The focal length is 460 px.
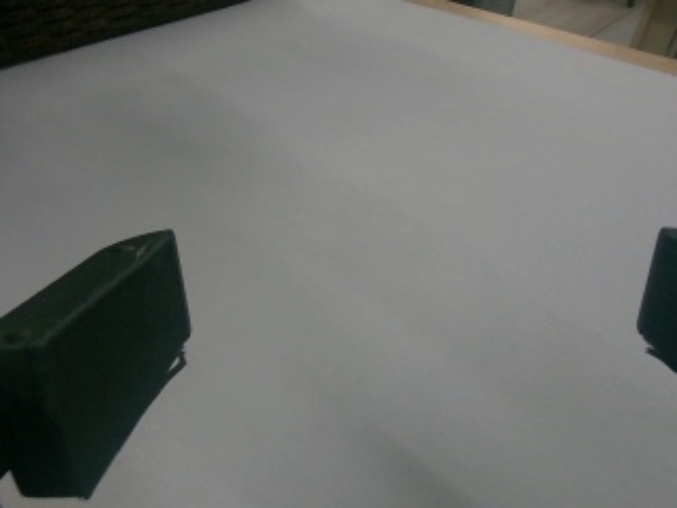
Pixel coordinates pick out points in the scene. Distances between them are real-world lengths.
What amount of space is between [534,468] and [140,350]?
12.9 centimetres

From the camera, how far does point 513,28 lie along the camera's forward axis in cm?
49.0

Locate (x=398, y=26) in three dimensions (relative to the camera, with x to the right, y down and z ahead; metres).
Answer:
(0.060, -0.225, 0.450)

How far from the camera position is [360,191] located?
0.257m

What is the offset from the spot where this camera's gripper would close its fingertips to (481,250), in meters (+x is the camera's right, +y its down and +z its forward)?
(0.050, -0.008, 0.107)

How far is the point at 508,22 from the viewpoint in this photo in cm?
51.2

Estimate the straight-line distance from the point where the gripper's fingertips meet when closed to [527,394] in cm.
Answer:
8.5

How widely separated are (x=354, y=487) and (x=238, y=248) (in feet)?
0.409

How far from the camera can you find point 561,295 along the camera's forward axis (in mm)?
196

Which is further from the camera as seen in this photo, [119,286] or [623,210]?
[623,210]

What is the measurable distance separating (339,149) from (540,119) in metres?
0.145

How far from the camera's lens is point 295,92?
34.8 centimetres

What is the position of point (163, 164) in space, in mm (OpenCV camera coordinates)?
(-102, -53, 282)

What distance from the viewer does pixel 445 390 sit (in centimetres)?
16.6

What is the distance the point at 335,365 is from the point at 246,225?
0.096 metres

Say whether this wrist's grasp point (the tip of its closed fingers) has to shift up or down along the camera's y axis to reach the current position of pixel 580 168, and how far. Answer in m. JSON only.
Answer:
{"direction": "up", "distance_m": 0.058}

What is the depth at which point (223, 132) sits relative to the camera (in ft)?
1.009

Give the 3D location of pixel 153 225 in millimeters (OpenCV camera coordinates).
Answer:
(-93, -14, 241)

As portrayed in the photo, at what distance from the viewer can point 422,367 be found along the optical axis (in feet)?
0.570

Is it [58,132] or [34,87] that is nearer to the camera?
[58,132]

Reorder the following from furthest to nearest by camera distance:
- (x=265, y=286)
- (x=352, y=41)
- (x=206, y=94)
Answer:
1. (x=352, y=41)
2. (x=206, y=94)
3. (x=265, y=286)

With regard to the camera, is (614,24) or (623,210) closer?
(623,210)

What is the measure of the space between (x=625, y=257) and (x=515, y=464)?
124 mm

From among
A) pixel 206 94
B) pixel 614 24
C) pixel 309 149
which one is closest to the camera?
pixel 309 149

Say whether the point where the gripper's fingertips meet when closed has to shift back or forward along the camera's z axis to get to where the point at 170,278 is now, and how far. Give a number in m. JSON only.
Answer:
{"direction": "back", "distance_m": 0.028}

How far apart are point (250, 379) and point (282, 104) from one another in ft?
0.726

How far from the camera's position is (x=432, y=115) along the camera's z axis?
0.317m
